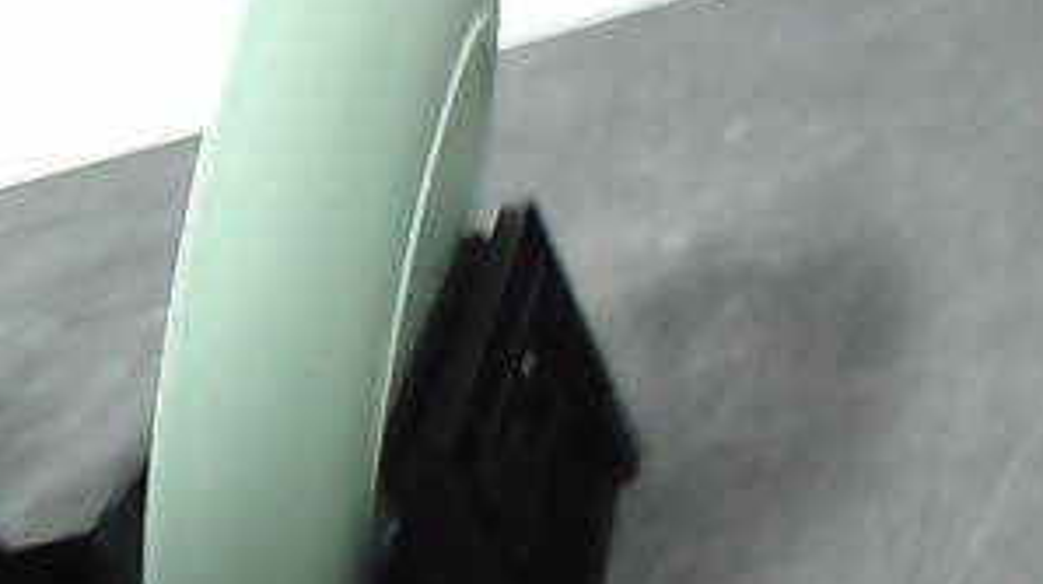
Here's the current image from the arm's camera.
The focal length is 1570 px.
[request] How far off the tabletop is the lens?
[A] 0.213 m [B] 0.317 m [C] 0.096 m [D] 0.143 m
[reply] [A]
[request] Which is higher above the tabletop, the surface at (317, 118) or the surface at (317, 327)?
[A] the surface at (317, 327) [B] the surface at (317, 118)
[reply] [B]
